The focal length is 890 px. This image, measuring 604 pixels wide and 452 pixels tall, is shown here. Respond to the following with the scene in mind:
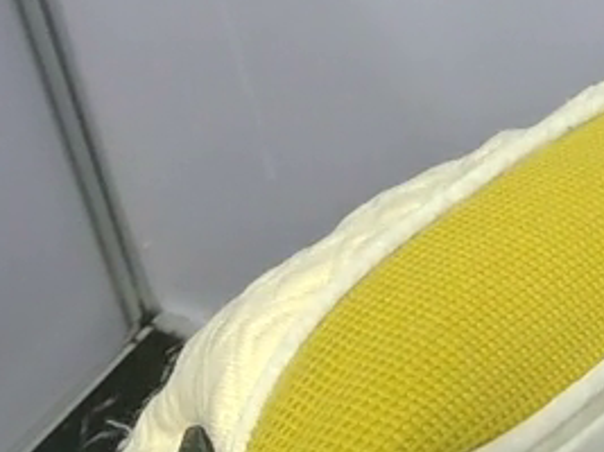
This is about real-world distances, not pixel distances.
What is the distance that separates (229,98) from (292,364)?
0.680 metres

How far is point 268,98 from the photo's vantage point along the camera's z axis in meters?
0.741

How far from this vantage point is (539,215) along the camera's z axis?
0.117 m

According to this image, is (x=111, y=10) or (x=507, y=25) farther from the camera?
(x=111, y=10)

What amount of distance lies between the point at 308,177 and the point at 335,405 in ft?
2.216

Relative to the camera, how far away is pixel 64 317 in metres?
0.957

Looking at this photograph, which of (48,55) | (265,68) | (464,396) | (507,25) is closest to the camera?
(464,396)

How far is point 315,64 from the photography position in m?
0.693

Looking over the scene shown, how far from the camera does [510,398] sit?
98 millimetres

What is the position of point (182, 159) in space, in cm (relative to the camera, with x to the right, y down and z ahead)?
(-11.4, -6.1, 84.9)

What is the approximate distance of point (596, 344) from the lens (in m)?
0.106

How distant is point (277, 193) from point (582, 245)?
69.1 centimetres

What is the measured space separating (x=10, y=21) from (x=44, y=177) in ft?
0.509

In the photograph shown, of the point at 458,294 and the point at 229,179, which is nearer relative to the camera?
the point at 458,294

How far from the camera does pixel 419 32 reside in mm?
626

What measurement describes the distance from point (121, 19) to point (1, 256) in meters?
0.261

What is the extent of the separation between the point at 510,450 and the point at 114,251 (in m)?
0.913

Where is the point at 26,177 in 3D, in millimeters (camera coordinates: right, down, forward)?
(-270, -46, 868)

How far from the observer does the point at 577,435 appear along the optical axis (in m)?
0.114

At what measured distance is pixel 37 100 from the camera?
2.814ft

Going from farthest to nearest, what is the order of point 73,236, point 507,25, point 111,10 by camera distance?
point 73,236, point 111,10, point 507,25

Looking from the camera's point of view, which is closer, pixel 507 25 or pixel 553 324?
pixel 553 324

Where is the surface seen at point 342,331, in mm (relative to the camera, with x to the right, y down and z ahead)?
(5, 12, 100)
